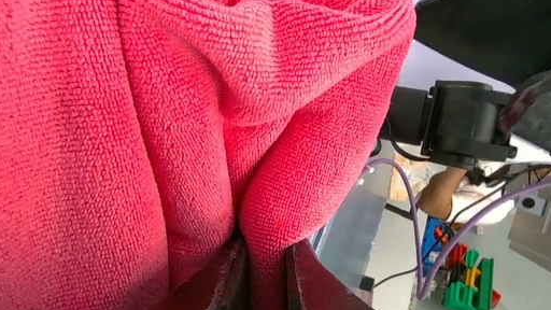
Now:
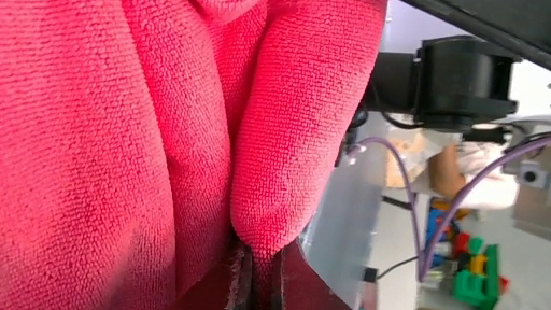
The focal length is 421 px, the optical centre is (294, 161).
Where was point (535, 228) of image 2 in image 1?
[528, 253]
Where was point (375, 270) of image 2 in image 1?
[372, 279]
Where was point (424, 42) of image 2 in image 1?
[437, 82]
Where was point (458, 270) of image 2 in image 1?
[452, 281]
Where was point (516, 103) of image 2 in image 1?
[515, 149]
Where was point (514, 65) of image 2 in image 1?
hidden
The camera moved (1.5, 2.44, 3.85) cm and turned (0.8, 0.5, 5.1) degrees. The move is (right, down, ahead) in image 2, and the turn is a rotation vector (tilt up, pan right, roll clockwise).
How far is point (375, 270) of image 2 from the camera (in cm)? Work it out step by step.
In image 1: (372, 279)
Lens distortion: small
With the camera's turn undone = (372, 279) rotated by (-0.8, -0.5, -5.1) degrees = (379, 278)
Shift in y = 278 - 270 = 8 px, too small to triangulate
Depth ~ 81.7 cm
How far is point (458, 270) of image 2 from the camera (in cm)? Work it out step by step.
In image 1: (452, 281)
Lens distortion: small
With the camera's turn undone = (452, 281) rotated by (-0.8, -0.5, -5.1) degrees = (459, 273)
Shift in y = 273 - 270 = 3 px, too small to triangulate
Depth ~ 270.9 cm
